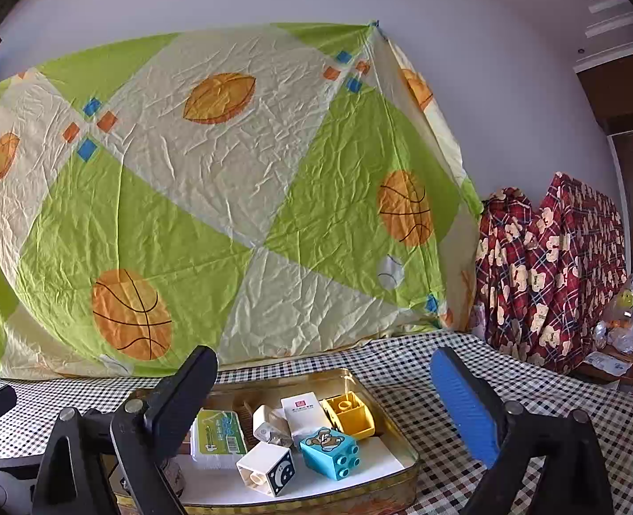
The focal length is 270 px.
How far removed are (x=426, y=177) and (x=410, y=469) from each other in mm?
573

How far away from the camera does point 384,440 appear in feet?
0.677

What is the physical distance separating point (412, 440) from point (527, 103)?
4.063 ft

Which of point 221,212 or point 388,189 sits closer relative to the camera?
point 221,212

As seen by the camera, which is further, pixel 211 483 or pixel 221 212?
pixel 221 212

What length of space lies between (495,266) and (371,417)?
0.551m

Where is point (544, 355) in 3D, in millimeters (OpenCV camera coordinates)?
(576, 238, 473)

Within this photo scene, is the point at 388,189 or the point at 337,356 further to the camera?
the point at 388,189

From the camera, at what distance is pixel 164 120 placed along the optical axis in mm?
393

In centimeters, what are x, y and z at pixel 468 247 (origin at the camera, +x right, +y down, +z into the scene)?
(39.2, -2.8, 62.4)

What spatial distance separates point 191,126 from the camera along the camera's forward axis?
16.16 inches

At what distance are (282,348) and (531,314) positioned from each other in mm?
613

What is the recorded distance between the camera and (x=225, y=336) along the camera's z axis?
0.420 m

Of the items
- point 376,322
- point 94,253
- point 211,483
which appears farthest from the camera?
point 376,322

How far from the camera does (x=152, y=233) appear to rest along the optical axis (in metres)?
0.387

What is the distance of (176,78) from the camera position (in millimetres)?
398

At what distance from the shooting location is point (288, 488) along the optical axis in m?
0.166

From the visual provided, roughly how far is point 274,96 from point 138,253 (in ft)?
1.241

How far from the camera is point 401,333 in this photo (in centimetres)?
52.3

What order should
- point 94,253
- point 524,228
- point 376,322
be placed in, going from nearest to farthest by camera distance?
point 94,253 < point 376,322 < point 524,228

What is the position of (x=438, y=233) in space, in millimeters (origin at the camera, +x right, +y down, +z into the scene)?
(279, -58, 581)

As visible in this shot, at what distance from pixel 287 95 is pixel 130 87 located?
0.326 metres

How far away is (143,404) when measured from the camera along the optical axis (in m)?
0.063
